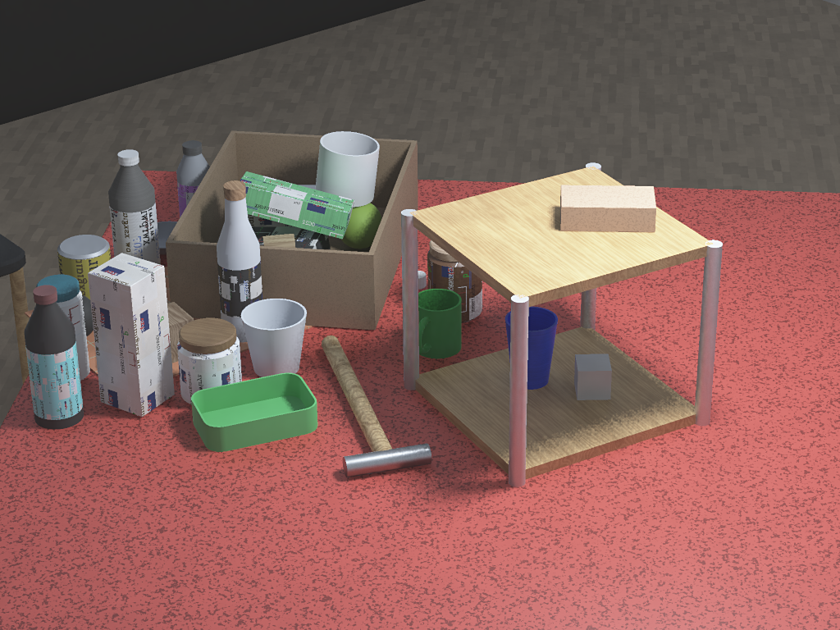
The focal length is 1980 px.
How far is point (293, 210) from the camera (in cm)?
290.4
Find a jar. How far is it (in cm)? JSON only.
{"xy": [207, 355], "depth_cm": 261.2}
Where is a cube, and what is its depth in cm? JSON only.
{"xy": [592, 376], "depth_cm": 261.8}
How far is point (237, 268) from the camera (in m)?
2.749
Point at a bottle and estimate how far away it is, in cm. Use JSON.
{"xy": [52, 363], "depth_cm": 256.5}
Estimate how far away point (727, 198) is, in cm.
321.2
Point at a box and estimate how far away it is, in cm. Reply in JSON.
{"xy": [608, 208], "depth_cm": 250.3}
